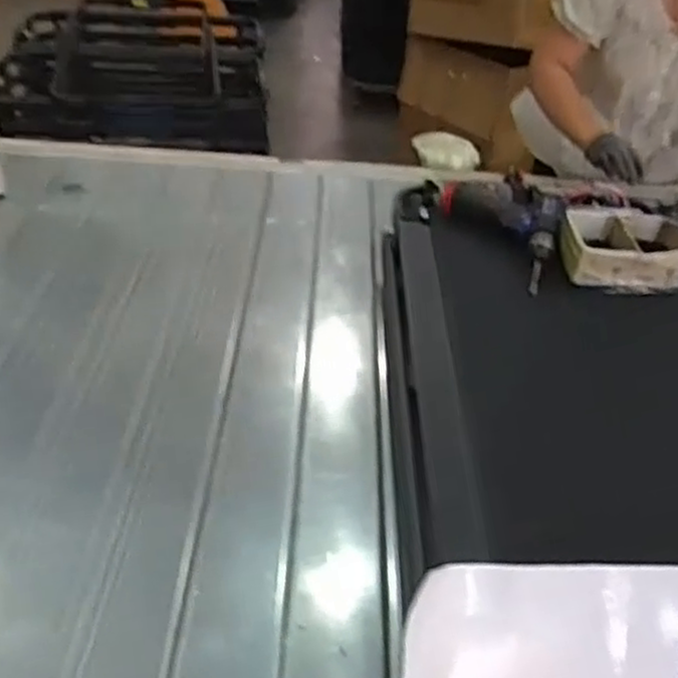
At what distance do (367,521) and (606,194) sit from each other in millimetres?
891

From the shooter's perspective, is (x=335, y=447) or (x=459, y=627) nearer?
(x=459, y=627)

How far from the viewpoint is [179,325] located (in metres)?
1.175

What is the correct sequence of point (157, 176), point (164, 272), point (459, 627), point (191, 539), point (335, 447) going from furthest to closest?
1. point (157, 176)
2. point (164, 272)
3. point (335, 447)
4. point (191, 539)
5. point (459, 627)

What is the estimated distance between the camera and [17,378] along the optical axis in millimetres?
1080

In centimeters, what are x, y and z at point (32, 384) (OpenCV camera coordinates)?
(-40.8, 6.8, 106.7)

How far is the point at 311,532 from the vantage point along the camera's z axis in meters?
0.852

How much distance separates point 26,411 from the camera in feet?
3.354

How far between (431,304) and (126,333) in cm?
44.5

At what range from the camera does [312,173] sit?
1719 millimetres

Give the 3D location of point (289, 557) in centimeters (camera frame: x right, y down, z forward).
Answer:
(-5.3, 24.1, 82.1)

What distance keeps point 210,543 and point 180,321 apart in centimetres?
43.4

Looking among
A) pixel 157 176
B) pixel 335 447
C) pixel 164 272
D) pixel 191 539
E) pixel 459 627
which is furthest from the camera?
pixel 157 176

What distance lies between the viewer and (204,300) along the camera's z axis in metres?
1.234

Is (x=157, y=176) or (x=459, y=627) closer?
(x=459, y=627)

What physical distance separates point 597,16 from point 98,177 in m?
1.016

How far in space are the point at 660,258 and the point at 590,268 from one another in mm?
102

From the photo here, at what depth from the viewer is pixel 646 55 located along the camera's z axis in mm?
1592

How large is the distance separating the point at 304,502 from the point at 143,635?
9.58 inches

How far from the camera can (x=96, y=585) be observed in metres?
0.776

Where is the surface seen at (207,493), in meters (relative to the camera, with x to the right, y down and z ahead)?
(-0.155, 0.188, 0.912)

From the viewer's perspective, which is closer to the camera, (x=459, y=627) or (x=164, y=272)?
(x=459, y=627)

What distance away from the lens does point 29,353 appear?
113.0 centimetres
